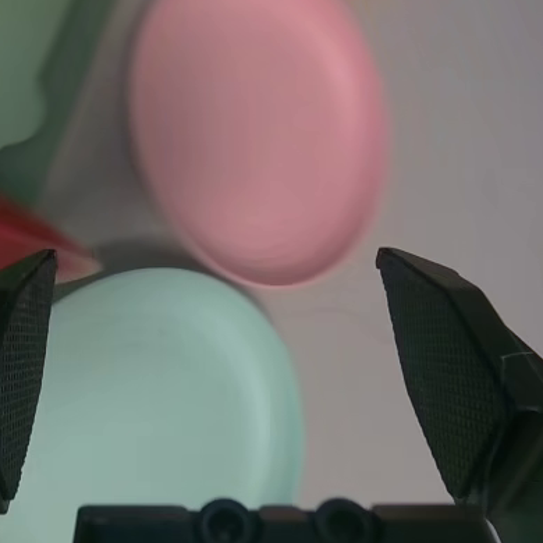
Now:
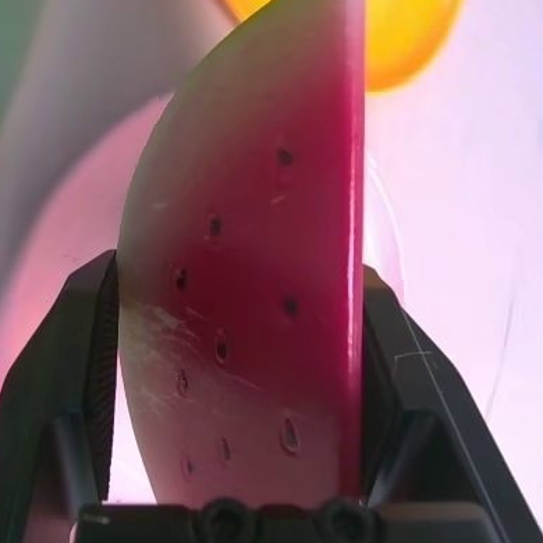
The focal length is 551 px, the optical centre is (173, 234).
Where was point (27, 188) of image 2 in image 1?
out of view
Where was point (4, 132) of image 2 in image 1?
out of view
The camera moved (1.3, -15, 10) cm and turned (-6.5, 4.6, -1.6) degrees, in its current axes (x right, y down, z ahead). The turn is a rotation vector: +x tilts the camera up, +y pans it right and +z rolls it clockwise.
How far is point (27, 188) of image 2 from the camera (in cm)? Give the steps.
Match in image 1: out of view, so can't triangulate
Depth by eye: about 17.3 cm
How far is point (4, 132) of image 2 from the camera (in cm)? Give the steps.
Match in image 1: out of view, so can't triangulate
Depth by eye: about 16.8 cm
